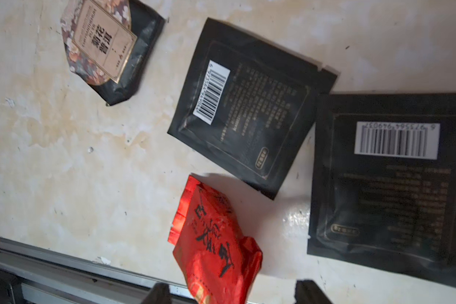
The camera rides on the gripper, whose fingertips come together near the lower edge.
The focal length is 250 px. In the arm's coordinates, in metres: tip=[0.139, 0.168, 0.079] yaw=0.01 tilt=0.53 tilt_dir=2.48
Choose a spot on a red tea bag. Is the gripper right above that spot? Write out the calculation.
Red tea bag: at (216, 249)
Going straight down, the gripper lands at: (259, 259)
Offset right in the picture ≈ -0.027 m
Offset up in the picture ≈ -0.003 m
Picture right, in the arm's axes = (cos(yaw), sin(yaw)) = (cos(0.01), sin(0.01)) = (1.000, 0.010)
Picture up, in the arm's axes = (-sin(yaw), cos(yaw)) = (-0.010, 1.000)
Move = offset right × picture right + offset up × picture up = -0.027 × (1.000, 0.010) + (-0.003) × (-0.010, 1.000) = (-0.027, -0.003) m
Goal = tip + move = (0.139, 0.168) + (-0.027, -0.003) = (0.112, 0.165) m
Length of the move = √((-0.027)² + (-0.003)²) = 0.027 m
Lined up (within 0.02 m)? 0.027 ≥ 0.02, so no
